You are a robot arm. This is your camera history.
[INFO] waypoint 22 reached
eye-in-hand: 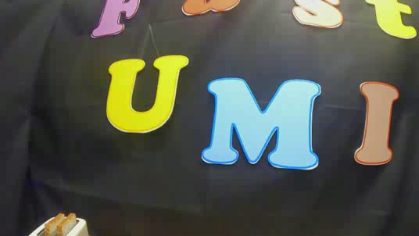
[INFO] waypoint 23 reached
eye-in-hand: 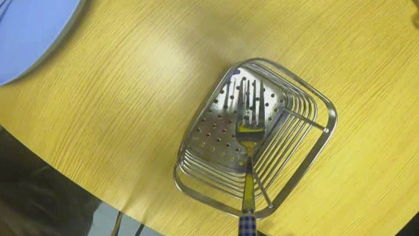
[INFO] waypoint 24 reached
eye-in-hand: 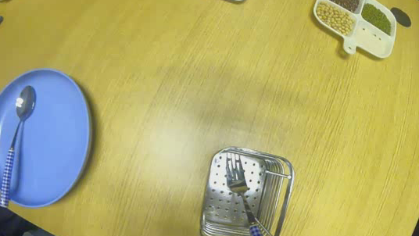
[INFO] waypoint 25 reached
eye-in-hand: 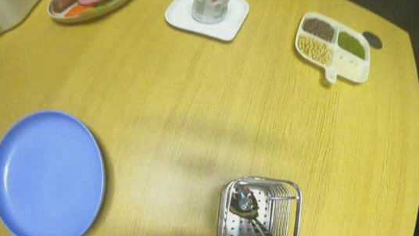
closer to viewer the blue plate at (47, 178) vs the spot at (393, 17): the blue plate at (47, 178)
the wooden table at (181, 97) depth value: 14.9 in
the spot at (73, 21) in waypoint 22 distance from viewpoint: 40.0 in
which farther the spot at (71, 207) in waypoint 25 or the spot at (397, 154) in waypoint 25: the spot at (397, 154) in waypoint 25
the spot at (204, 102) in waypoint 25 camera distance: 14.8 in
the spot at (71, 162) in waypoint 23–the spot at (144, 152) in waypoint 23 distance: 3.4 in
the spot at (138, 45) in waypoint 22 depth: 35.3 in
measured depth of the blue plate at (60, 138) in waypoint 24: 12.3 in
